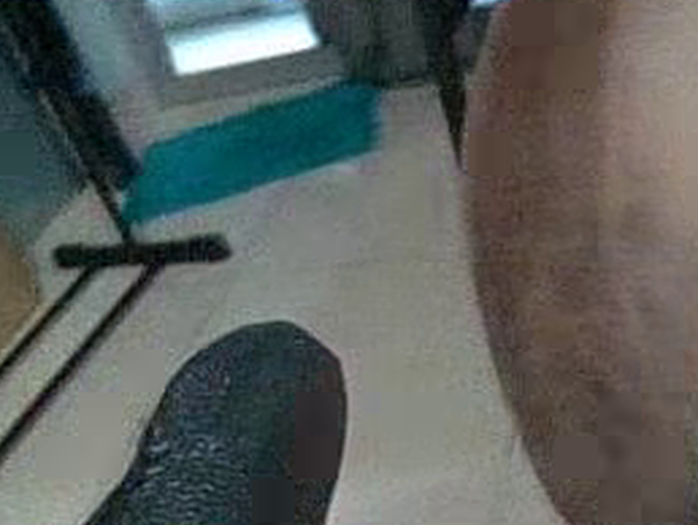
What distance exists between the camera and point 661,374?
536 millimetres

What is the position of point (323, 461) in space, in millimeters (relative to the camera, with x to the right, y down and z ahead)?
(-2, 16, 91)

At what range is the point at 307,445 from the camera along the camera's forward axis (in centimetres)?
8.5

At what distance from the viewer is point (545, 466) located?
0.57 metres

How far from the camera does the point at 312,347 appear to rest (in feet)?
0.31

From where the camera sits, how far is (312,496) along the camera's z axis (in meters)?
0.08

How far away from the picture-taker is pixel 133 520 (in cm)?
7.0

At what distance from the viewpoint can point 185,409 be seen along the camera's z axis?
3.25 inches

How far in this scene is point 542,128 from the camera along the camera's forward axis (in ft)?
1.83

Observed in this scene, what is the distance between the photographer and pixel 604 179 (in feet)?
1.77
